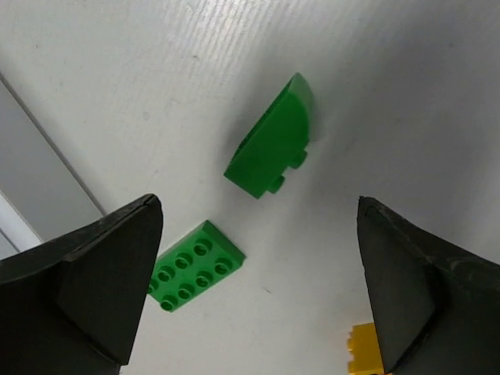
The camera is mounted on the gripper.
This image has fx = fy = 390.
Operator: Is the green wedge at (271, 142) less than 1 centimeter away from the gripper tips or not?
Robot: no
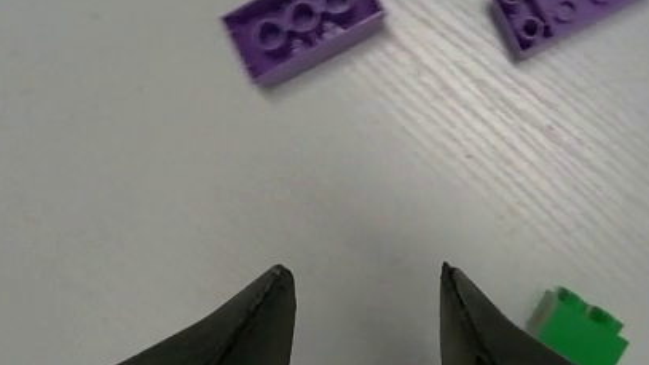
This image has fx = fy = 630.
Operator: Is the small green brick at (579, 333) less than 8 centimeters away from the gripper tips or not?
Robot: no
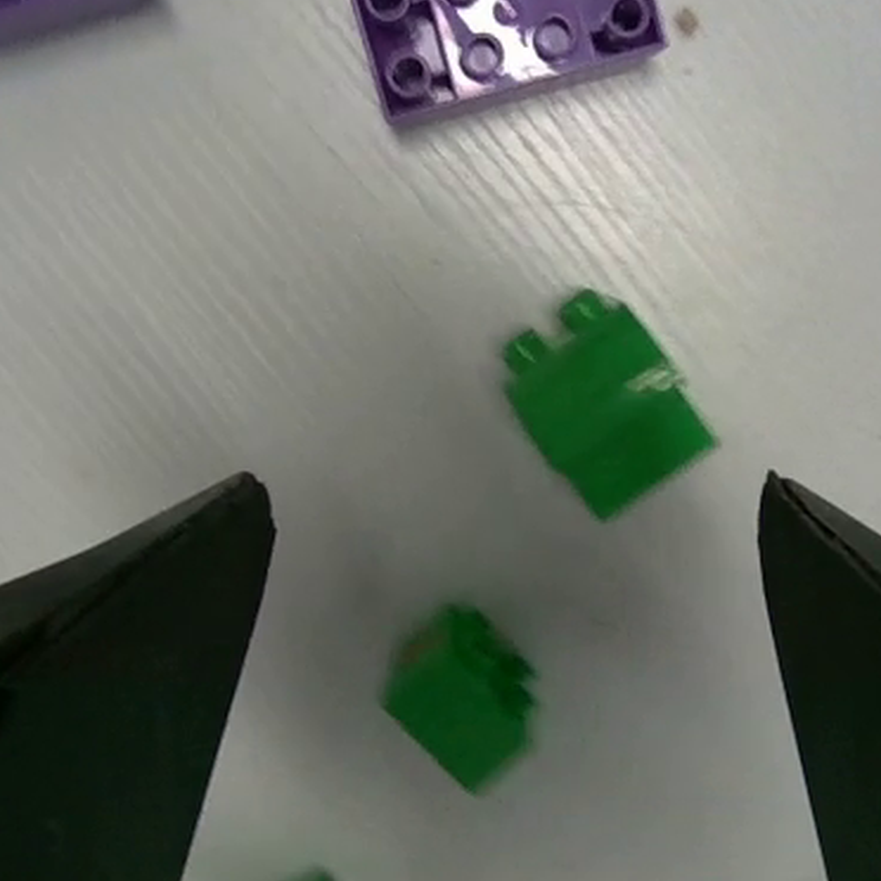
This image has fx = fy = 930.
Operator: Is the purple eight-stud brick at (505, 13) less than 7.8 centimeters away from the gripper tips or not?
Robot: no
